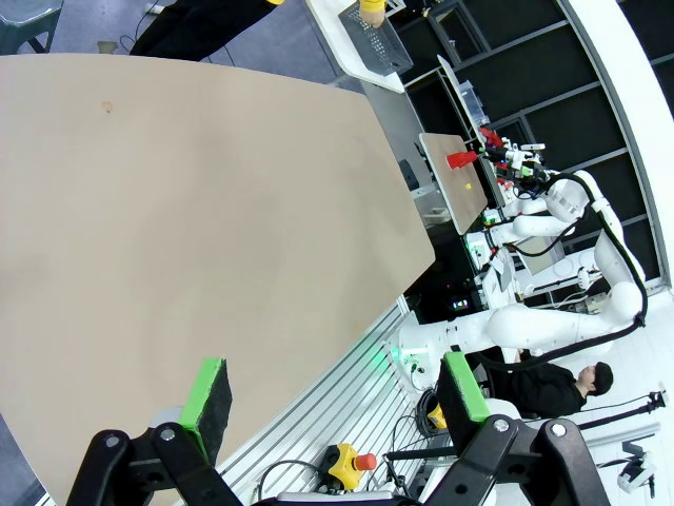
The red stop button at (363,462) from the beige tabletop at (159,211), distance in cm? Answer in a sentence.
In the real scene, the red stop button at (363,462) and the beige tabletop at (159,211) are separated by 60.8 cm, point to point.
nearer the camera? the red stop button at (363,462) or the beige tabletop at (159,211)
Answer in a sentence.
In the depth comparison of the red stop button at (363,462) and the beige tabletop at (159,211), the closer one is the beige tabletop.
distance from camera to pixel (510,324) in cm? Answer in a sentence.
The z-distance from the camera to pixel (510,324) is 93.5 cm.
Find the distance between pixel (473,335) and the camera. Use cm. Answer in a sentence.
Pixel (473,335) is at a depth of 102.2 cm.
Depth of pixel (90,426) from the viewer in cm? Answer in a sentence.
Looking through the camera, pixel (90,426) is about 31.1 cm away.
